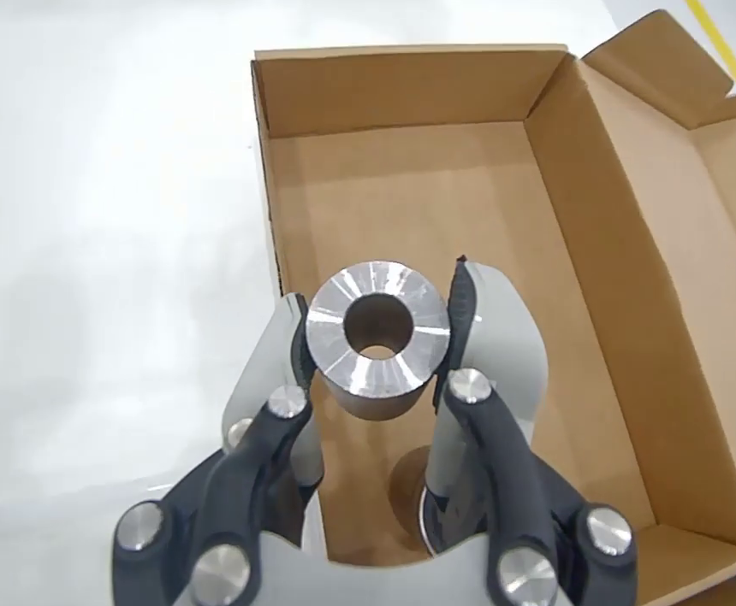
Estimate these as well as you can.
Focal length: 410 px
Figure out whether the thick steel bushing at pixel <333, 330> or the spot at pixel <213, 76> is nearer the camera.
thick steel bushing at pixel <333, 330>

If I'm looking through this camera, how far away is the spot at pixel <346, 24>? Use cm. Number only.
33.0

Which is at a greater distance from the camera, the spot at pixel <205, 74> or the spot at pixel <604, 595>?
spot at pixel <205, 74>

